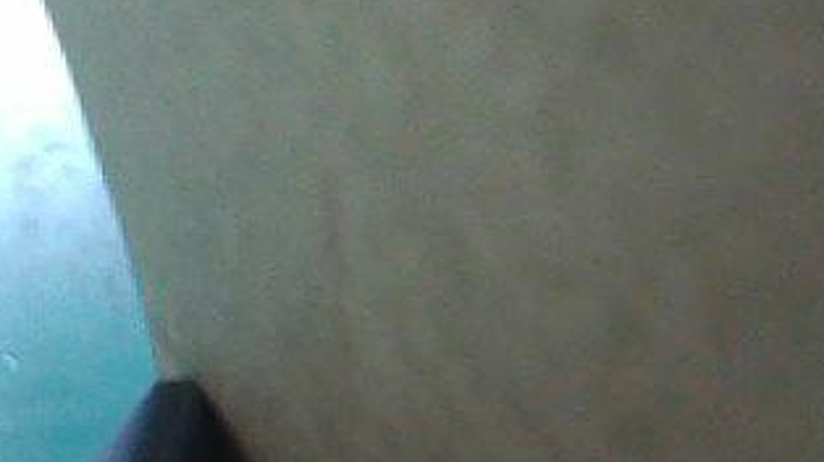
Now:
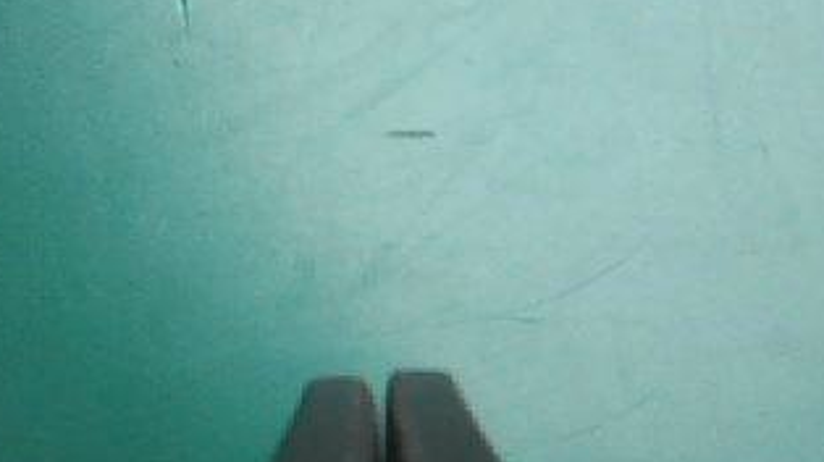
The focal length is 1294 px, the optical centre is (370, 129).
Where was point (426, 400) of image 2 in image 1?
on the gripper
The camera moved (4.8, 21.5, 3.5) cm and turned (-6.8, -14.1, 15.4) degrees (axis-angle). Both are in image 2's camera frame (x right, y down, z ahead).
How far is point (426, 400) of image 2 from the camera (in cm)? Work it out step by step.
In image 1: it moves with the camera, so can't triangulate
Estimated depth ≈ 10.9 cm
